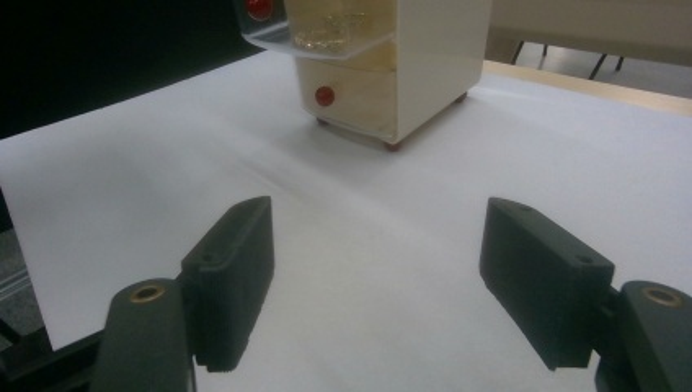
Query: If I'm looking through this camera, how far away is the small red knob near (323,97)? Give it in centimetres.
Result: Depth: 30.8 cm.
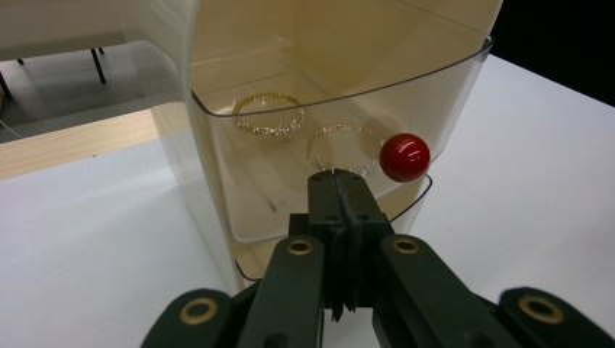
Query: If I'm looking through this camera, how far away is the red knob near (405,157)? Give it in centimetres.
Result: Depth: 10.6 cm.
